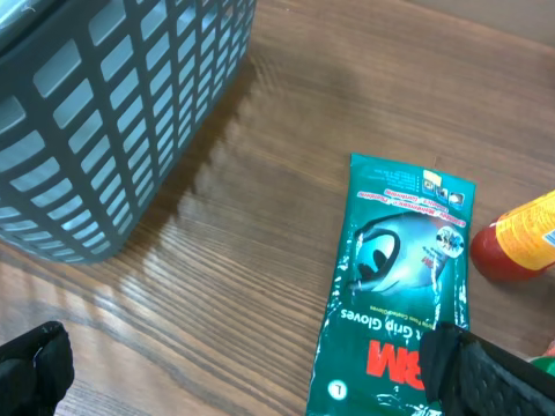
> Is point x=271, y=117 less than 30 cm away from where the picture was taken? (yes/no)
No.
> What's the length of the vector from point x=431, y=372 to point x=192, y=123? Tell me briefly.
The estimated distance from point x=192, y=123 to point x=431, y=372 is 32.2 cm.
> Say how far point x=24, y=149 is from point x=553, y=381. Tell me briefly.
The straight-line distance between point x=24, y=149 and point x=553, y=381 is 19.4 cm.
> Depth estimate for point x=24, y=149, please. Tell me briefly.
From where the picture was taken, point x=24, y=149 is about 16.0 cm away.
> Check whether point x=0, y=206 lies at a greater depth than point x=431, y=372. (yes/no)
Yes.
> Guess how far point x=553, y=381 is from the lens. Tell me briefly.
Looking through the camera, point x=553, y=381 is about 6.7 cm away.
> Which is nearer to us in this shot, point x=192, y=123 or point x=131, y=43? Tell me briefly.
Between point x=192, y=123 and point x=131, y=43, the lens is nearest to point x=131, y=43.
